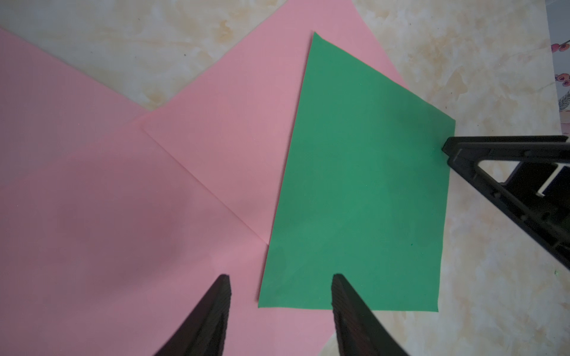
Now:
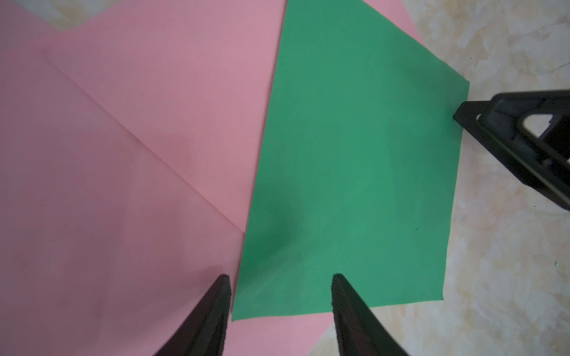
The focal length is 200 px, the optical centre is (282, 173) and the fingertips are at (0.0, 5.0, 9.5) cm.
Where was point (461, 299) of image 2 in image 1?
[459, 305]
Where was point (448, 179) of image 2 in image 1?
[438, 201]
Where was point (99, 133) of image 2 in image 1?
[171, 176]
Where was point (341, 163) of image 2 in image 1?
[343, 188]
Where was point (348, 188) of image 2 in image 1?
[349, 208]
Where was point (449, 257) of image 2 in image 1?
[443, 268]
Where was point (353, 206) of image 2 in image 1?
[353, 222]
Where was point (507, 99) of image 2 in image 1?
[465, 148]
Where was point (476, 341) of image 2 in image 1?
[478, 346]
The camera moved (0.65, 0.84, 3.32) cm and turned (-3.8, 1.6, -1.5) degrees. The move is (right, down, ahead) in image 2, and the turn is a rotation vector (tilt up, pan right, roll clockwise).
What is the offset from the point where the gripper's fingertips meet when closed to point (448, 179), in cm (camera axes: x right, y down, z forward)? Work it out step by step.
In image 1: (438, 201)
Lens distortion: small
Without the rotation = (438, 201) rotated by (3.8, -1.6, 1.5) degrees = (427, 191)
Disparity in x = 427 - 448 = -21 px
Pixels from centre = 427 - 282 = 145 px
Depth = (focal length * move right - pixels from centre * move ahead) / disparity = (200 * 0.65 - 145 * 3.32) / (-21) = (130 - 481.4) / (-21) = -351.4 / (-21) = 16.7 cm
Right of the camera = (x - centre x) * depth / focal length = (448 - 282) * 16.7 / 200 = 13.9 cm
Down from the camera = (y - centre y) * depth / focal length = (179 - 173) * 16.7 / 200 = 0.5 cm
Offset = (right, down, depth) - fingertips = (13.9, 0.5, 16.7) - (0.0, 5.0, 9.5) = (13.9, -4.5, 7.2) cm
Between the fingers? no
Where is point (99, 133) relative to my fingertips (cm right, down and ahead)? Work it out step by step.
In image 1: (171, 176)
Lens distortion: small
Without the rotation = (171, 176) rotated by (3.8, -1.6, 1.5) degrees = (164, 160)
Disparity in x = 164 - 99 = 65 px
Pixels from centre = 164 - 282 = -118 px
Depth = (focal length * move right - pixels from centre * move ahead) / disparity = (200 * 0.65 - (-118) * 3.32) / 65 = (130 - (-391.76)) / 65 = 521.76 / 65 = 8.0 cm
Right of the camera = (x - centre x) * depth / focal length = (99 - 282) * 8.0 / 200 = -7.3 cm
Down from the camera = (y - centre y) * depth / focal length = (133 - 173) * 8.0 / 200 = -1.6 cm
Offset = (right, down, depth) - fingertips = (-7.3, -1.6, 8.0) - (0.0, 5.0, 9.5) = (-7.3, -6.6, -1.5) cm
Between the fingers? no
